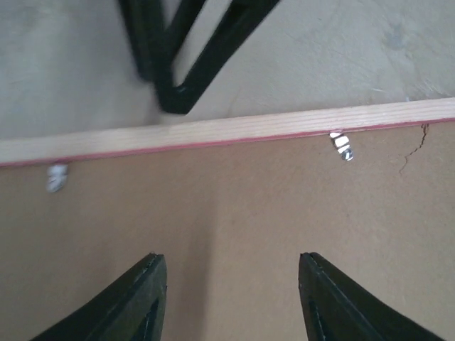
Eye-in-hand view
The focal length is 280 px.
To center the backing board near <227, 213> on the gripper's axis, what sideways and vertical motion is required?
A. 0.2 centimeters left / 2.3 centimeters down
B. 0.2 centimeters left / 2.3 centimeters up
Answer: A.
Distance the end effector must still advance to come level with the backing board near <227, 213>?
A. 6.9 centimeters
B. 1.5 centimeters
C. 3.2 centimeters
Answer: A.
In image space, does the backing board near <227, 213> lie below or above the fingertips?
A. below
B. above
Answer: B.
